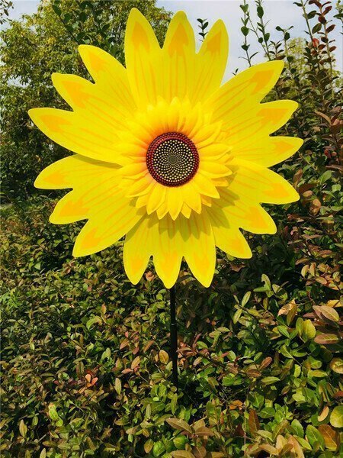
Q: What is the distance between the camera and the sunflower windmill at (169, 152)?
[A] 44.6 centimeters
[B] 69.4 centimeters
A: B
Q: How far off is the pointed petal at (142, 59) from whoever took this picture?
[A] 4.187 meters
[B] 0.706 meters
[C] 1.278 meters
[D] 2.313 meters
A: B
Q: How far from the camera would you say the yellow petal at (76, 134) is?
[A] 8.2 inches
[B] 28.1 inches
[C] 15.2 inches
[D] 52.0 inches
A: B
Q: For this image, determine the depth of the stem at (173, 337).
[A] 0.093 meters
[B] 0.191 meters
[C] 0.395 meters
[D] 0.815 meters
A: D
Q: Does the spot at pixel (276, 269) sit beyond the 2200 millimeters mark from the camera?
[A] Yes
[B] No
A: B
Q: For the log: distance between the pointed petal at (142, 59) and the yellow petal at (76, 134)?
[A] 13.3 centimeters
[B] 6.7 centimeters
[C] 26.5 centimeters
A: A
